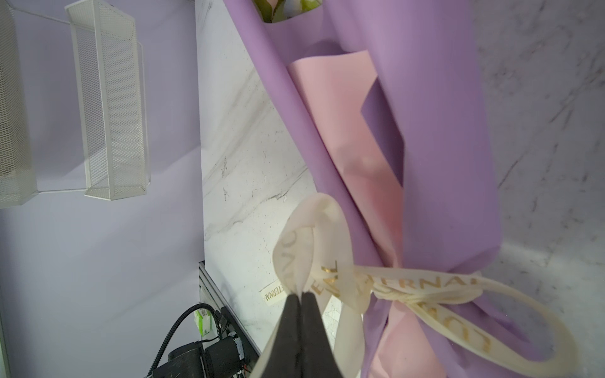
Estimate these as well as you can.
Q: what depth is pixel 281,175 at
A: 29.2 cm.
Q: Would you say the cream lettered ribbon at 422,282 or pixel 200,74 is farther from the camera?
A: Pixel 200,74.
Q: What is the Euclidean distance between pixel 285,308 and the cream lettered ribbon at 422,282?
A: 6.6 cm.
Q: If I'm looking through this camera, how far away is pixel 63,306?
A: 48.6 cm.
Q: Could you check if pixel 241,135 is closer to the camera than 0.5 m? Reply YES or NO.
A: YES.
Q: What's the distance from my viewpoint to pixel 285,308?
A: 8.2 cm.
